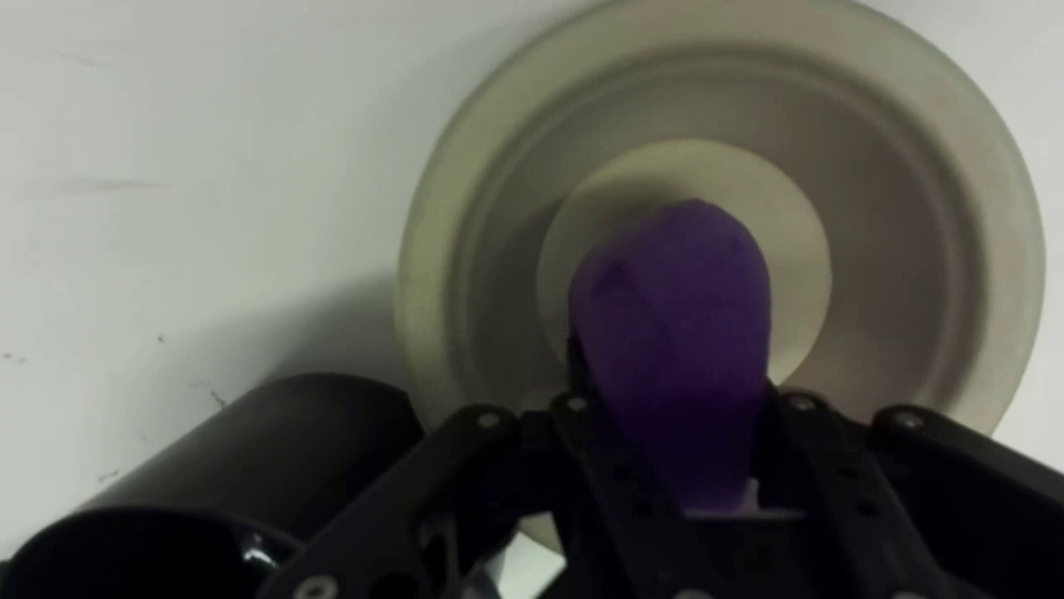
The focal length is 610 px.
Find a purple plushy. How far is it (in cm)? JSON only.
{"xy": [687, 300], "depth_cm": 13.3}
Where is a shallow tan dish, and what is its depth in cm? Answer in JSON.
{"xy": [1001, 249], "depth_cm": 14.4}
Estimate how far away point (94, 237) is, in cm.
20.1
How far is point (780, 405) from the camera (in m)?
0.130
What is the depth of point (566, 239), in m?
0.184
